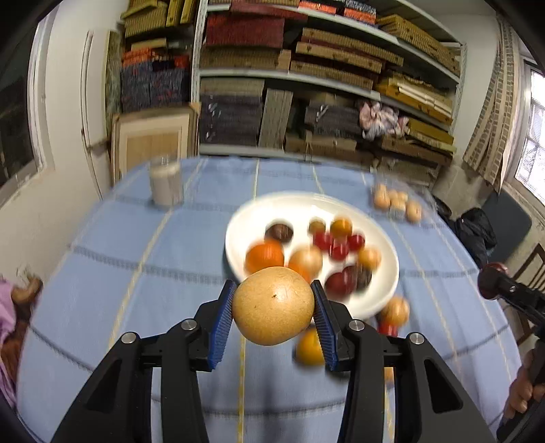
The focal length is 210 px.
The range from the camera to the spot at pixel [363, 330] is 7.3 cm.
Relative to the camera, the spot at pixel [114, 266] sits at a depth of 24.3 cm.
In this image, the depth of the spot at pixel [214, 249] is roughly 30.3 cm.
For the spot at pixel [389, 143] versus the spot at pixel [251, 374], closer to the camera is the spot at pixel [251, 374].
The camera is separated from the spot at pixel [221, 80] by 99.4 cm.
